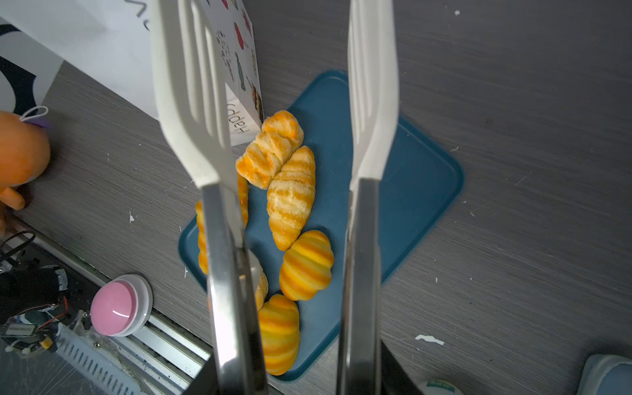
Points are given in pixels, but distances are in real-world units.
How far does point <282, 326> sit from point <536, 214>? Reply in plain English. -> Estimated: 14.1 in.
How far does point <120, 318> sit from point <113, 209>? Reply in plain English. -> Estimated: 7.0 in.
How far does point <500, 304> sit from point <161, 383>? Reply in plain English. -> Estimated: 19.1 in.
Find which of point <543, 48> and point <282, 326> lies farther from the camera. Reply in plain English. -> It would be point <543, 48>.
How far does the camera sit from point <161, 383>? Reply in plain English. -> Roughly 13.1 in from the viewpoint.
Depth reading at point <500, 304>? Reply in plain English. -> It's roughly 11.1 in from the lens.
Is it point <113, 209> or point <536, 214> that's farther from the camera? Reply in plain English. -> Point <113, 209> is farther.
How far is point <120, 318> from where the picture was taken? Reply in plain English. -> About 12.9 in.
